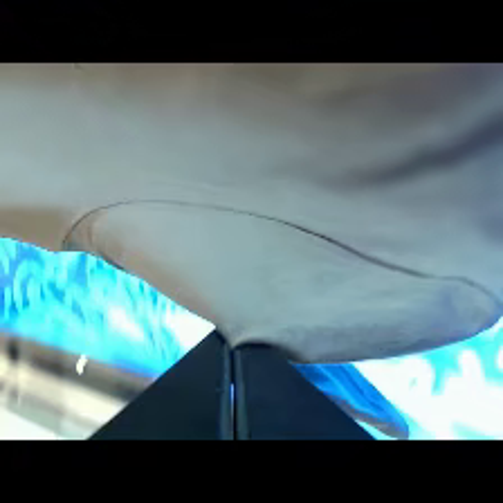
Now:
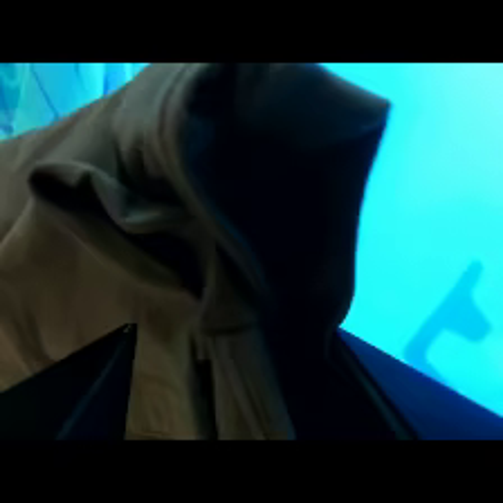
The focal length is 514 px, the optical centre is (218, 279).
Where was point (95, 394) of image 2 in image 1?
on the gripper
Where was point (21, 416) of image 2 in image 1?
on the gripper
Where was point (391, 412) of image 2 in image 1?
on the gripper
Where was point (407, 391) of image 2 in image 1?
on the gripper
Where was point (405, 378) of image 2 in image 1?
on the gripper
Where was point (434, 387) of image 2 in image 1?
on the gripper
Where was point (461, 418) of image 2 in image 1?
on the gripper
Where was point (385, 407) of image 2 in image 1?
on the gripper
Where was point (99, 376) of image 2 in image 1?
on the gripper
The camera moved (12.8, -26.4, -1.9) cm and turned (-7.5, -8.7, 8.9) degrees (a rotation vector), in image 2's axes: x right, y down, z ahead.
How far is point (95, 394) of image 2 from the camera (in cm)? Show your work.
Same point in image 1: it moves with the camera, so can't triangulate
Estimated depth ≈ 12.7 cm
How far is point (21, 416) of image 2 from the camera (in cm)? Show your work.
Same point in image 1: it moves with the camera, so can't triangulate
Estimated depth ≈ 10.4 cm
